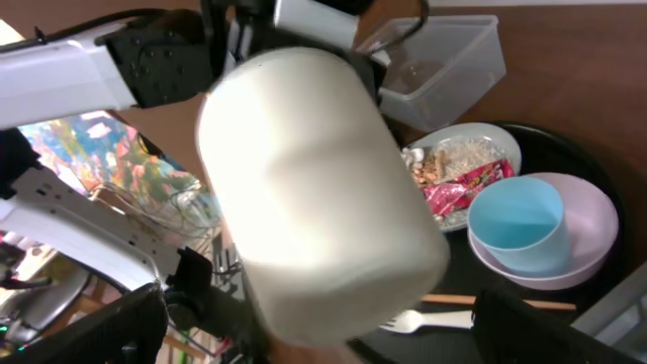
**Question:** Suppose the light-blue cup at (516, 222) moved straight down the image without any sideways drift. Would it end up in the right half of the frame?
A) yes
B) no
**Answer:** A

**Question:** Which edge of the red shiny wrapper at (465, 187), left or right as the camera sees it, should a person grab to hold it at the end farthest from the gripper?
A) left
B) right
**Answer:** B

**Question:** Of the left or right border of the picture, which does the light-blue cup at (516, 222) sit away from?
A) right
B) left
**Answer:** B

